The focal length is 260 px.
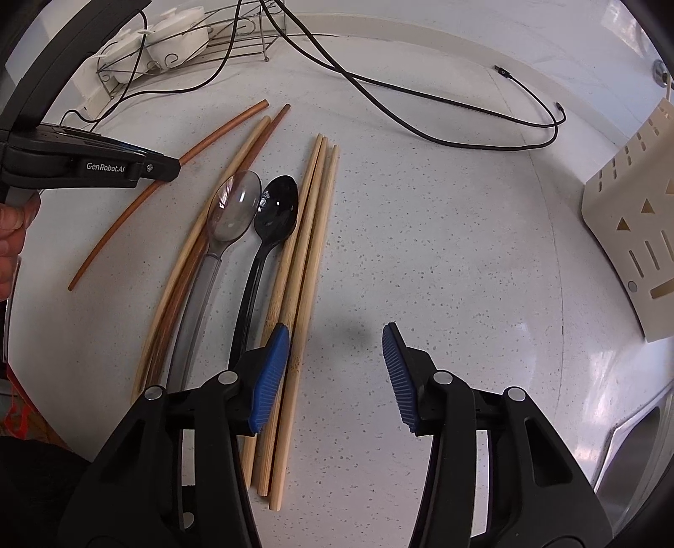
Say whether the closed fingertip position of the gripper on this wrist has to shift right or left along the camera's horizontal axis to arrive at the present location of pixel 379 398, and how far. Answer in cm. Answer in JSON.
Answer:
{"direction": "right", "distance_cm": 2.3}

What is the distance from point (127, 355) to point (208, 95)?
26.1 centimetres

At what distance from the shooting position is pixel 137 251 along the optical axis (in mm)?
153

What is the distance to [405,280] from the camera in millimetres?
146

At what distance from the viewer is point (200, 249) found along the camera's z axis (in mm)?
149

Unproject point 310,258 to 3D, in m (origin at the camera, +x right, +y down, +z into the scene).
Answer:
(-0.014, -0.005, 0.147)

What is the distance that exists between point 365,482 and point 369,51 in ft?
1.36

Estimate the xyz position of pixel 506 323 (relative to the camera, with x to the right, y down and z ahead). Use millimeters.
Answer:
(110, 36, 137)

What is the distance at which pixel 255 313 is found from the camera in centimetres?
13.9

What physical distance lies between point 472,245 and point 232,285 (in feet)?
0.51

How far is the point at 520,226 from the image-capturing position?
159mm

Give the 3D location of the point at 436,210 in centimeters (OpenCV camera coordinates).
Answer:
(6.8, -3.7, 16.2)

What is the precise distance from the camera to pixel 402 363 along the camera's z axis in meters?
0.09

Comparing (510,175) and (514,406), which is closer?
(514,406)

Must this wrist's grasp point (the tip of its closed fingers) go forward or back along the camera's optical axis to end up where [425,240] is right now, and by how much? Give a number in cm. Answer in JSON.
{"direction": "forward", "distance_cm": 2.5}

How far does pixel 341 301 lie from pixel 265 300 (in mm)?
43

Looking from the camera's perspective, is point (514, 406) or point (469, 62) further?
point (469, 62)

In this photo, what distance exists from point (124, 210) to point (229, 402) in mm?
201

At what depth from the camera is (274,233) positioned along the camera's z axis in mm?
144

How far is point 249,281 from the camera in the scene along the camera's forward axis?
5.47 inches

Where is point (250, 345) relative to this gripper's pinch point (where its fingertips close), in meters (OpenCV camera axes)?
(-0.047, 0.007, 0.004)

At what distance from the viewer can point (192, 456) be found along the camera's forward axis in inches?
4.29

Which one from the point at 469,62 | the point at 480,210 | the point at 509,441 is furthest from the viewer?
the point at 469,62

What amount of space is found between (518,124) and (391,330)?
0.28 metres

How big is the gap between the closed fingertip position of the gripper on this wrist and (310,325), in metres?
0.02

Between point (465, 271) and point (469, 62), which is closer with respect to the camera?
point (465, 271)

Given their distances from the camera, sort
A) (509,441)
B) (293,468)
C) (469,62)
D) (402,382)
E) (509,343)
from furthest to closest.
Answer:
(469,62), (509,343), (293,468), (402,382), (509,441)
